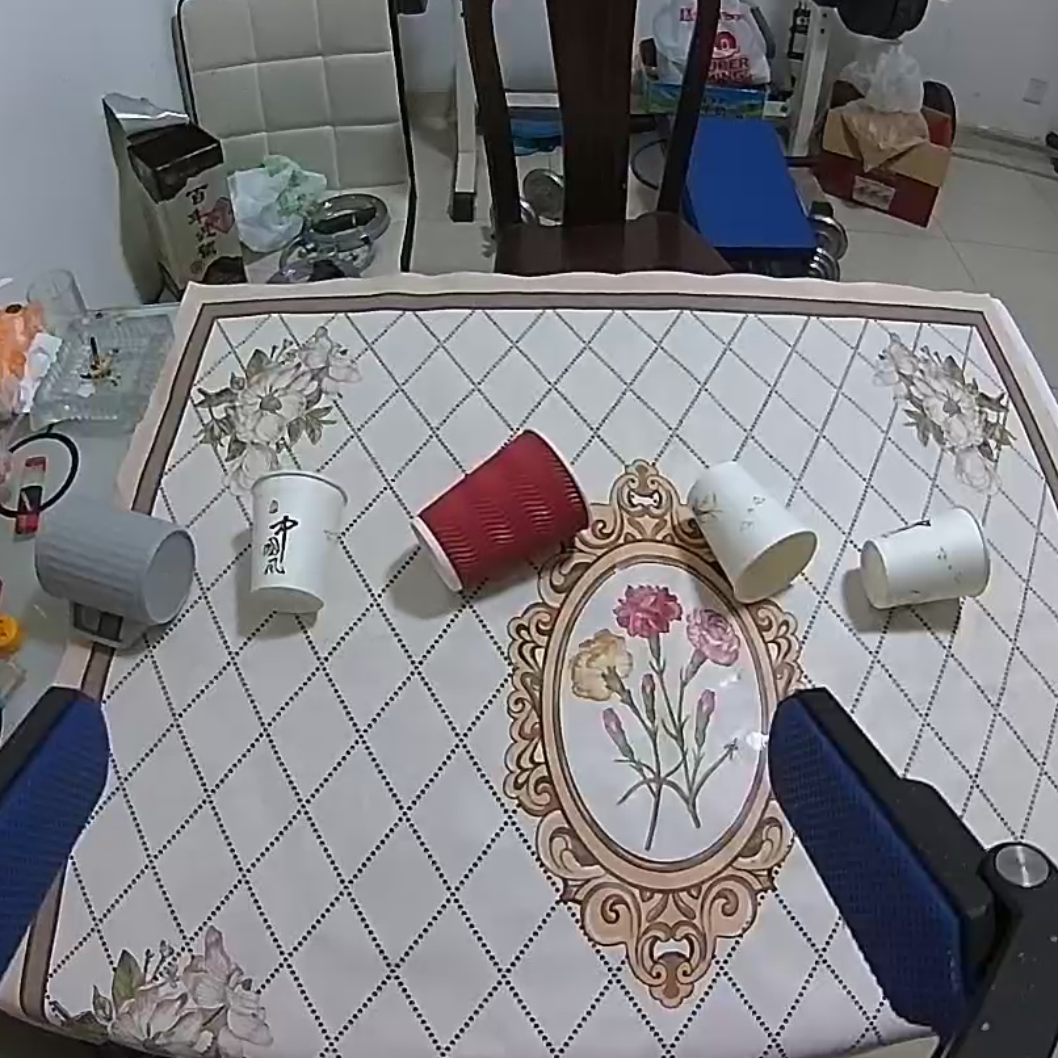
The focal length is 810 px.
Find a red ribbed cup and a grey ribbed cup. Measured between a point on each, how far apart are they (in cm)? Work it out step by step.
Red ribbed cup: at (503, 507), depth ≈ 55.0 cm
Grey ribbed cup: at (116, 559), depth ≈ 53.8 cm
Offset in the image plane ≈ 27.5 cm
Depth offset = 55.0 − 53.8 = 1.2 cm
Straight-line distance = √(offset in the image plane² + depth offset²) = √(27.5² + 1.2²) = 27.5 cm
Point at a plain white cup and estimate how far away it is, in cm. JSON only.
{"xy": [752, 527], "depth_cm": 52.7}
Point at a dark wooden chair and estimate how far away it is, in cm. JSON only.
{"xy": [592, 93], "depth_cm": 121.8}
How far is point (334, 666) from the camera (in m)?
0.557
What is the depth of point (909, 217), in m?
1.988
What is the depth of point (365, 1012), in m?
0.404
